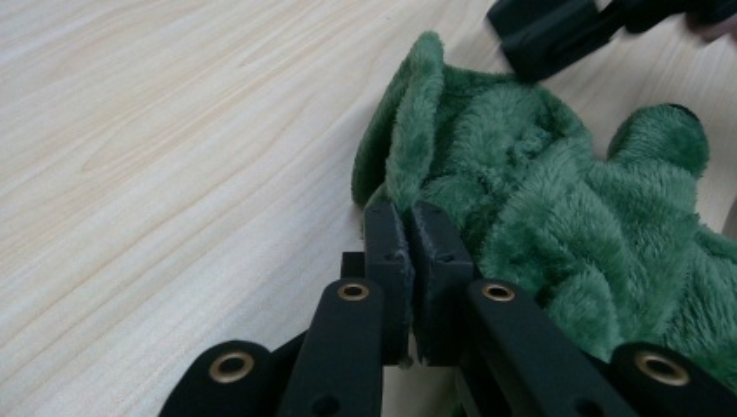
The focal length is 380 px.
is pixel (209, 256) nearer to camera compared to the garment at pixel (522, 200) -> No.
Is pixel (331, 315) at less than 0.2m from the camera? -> Yes.
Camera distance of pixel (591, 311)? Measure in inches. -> Approximately 3.6in.
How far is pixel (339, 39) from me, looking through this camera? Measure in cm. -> 24.2cm from the camera.
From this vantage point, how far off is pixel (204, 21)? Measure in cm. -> About 24.1cm from the camera.
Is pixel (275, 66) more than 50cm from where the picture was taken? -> No.
